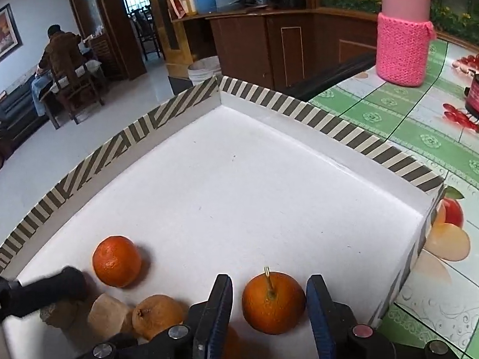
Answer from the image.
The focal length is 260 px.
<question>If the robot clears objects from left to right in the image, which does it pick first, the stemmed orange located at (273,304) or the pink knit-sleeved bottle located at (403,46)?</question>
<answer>The stemmed orange</answer>
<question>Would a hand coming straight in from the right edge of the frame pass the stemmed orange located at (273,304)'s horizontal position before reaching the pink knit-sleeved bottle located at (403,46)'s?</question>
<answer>No</answer>
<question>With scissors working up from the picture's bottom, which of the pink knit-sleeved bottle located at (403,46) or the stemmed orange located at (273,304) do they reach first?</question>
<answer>The stemmed orange</answer>
